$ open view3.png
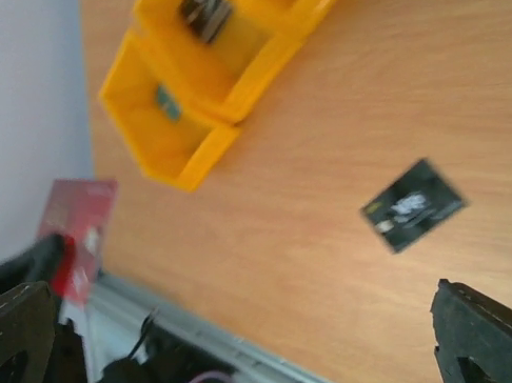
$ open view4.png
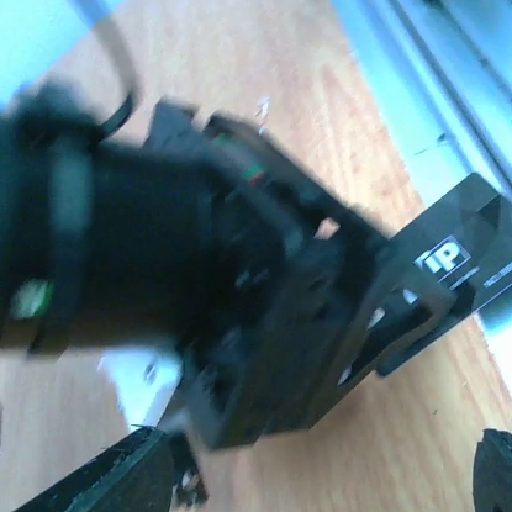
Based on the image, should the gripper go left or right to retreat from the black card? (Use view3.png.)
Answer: left
